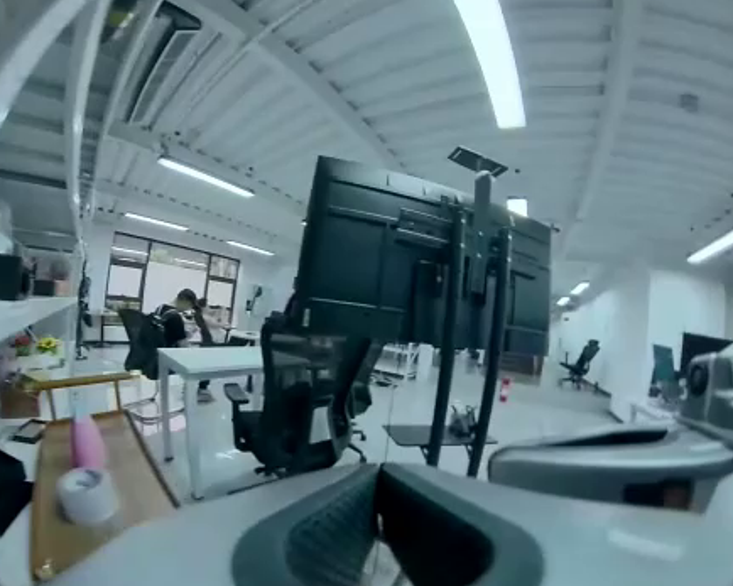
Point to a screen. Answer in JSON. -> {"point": [407, 252]}
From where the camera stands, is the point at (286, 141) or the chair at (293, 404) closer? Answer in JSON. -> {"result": "chair at (293, 404)"}
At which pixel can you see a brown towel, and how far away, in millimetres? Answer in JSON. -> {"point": null, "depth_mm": null}
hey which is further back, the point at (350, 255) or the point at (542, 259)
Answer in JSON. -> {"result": "point at (542, 259)"}
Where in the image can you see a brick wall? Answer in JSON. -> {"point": null}
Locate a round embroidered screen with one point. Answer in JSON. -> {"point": null}
